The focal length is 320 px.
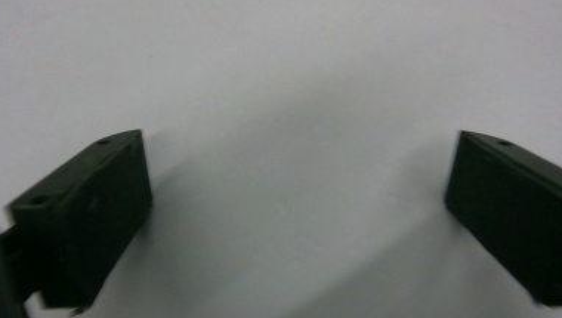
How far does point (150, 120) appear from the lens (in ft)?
0.413

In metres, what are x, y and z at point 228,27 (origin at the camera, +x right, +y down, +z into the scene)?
(-0.023, -0.057, 0.136)

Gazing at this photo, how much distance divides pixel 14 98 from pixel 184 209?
0.083 m

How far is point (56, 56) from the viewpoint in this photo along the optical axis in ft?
0.428

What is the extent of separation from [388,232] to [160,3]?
135 millimetres

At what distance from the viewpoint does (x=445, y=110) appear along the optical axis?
130 millimetres

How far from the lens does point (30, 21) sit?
0.135m

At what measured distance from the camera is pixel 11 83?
0.127 metres

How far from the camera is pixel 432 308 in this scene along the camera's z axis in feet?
0.382

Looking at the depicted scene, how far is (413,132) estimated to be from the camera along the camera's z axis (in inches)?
5.01

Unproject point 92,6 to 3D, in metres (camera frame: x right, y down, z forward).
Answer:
(-0.083, -0.067, 0.137)

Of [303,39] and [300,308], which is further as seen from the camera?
[303,39]

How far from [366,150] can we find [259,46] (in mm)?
62

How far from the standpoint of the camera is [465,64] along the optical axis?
0.442ft

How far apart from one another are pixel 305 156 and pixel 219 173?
0.111 feet

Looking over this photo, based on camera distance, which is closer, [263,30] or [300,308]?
[300,308]

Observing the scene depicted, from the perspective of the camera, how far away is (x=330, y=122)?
5.03 inches

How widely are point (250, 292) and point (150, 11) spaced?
0.124m

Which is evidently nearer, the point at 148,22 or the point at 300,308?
the point at 300,308

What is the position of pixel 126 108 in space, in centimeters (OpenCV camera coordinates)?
(-6.2, -2.0, 12.6)

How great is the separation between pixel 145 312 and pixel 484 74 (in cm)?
16.2
